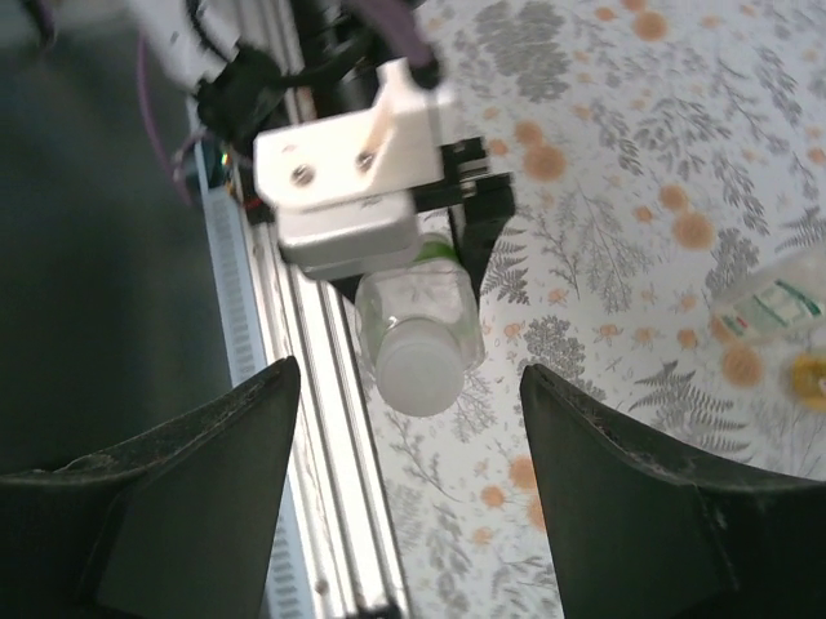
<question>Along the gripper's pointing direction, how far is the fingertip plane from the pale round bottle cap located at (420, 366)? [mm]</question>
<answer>22 millimeters</answer>
